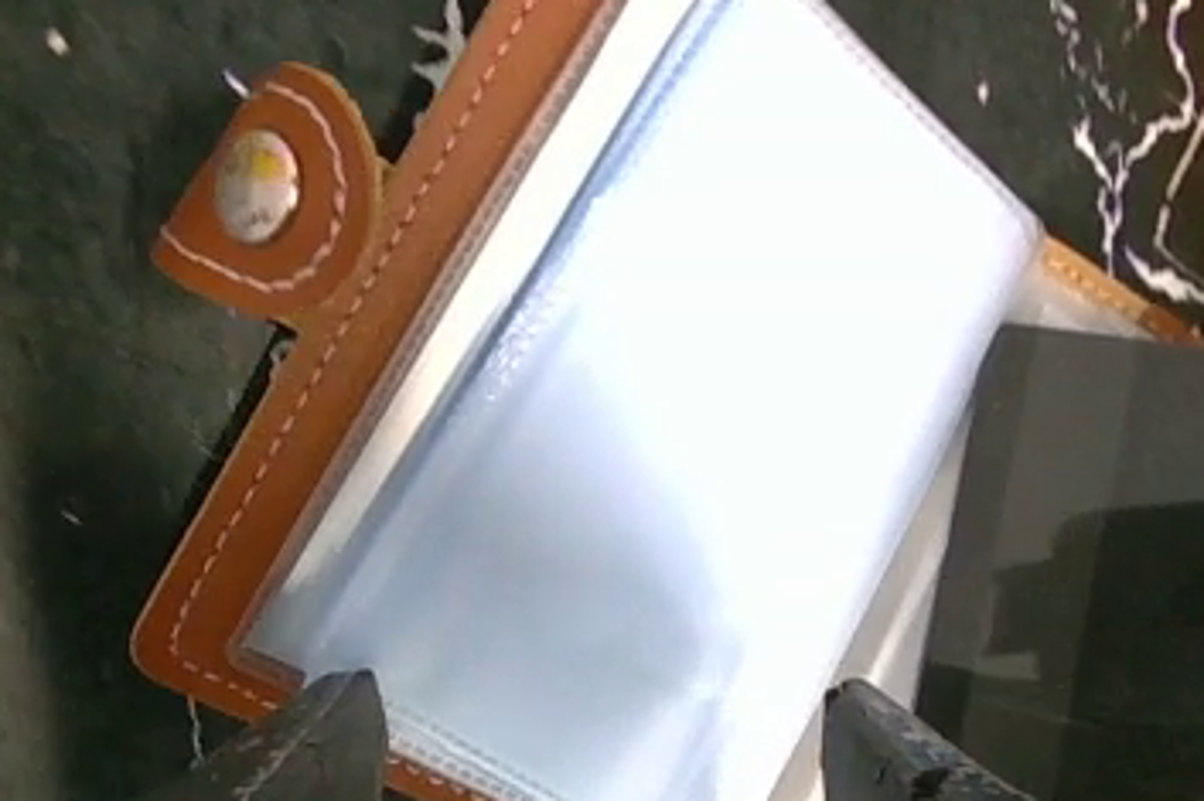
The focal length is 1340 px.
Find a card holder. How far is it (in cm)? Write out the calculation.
Pixel: (588, 465)
Edges: (398, 786), (821, 3)
Size in pixels = sqrt((821 - 398)^2 + (786 - 3)^2) = 890 px
True size: about 10.4 cm
Depth = focal length * true size / size in pixels = 1340 * 10.4 / 890 = 15.7 cm
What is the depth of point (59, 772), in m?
0.15
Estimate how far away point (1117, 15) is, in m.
0.19
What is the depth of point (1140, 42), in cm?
19.0
